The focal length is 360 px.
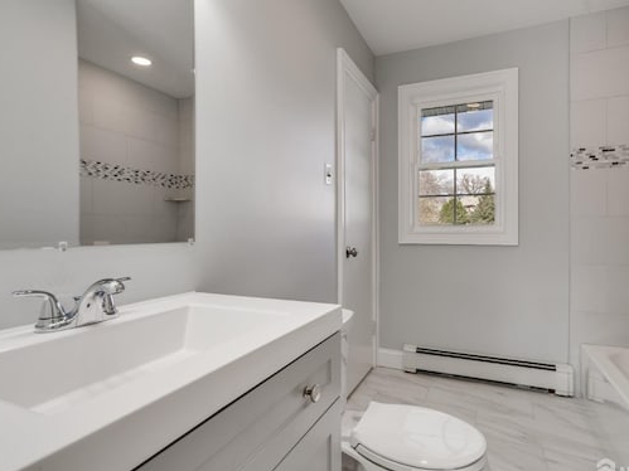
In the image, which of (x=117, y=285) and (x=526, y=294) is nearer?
(x=117, y=285)

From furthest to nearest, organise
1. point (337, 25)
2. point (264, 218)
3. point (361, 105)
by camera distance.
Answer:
point (361, 105)
point (337, 25)
point (264, 218)

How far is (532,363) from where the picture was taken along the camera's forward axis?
93.7 inches

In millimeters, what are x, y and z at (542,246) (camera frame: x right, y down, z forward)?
(1555, 72, 2378)

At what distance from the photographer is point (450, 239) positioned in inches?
103

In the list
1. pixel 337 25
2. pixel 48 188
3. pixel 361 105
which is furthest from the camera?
pixel 361 105

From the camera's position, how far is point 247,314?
88cm

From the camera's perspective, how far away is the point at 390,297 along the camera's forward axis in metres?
2.84

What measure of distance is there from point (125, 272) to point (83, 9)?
633mm

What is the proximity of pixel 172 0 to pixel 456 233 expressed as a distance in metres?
2.25

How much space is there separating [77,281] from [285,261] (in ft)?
2.81

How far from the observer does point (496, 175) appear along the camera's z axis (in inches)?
98.7

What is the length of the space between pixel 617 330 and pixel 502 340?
0.66m

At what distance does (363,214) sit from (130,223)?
1.82 meters

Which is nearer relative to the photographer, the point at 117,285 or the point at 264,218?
the point at 117,285

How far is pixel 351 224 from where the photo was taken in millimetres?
2299

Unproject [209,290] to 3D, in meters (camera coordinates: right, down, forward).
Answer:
(-0.34, 0.18, 1.19)

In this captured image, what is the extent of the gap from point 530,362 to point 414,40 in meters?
2.42

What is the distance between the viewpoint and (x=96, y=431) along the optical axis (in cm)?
37

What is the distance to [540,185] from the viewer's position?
7.78 ft

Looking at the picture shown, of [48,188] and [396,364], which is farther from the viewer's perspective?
[396,364]

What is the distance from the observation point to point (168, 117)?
1061 mm

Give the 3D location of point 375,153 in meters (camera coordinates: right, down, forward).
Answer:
(0.48, -0.65, 2.79)
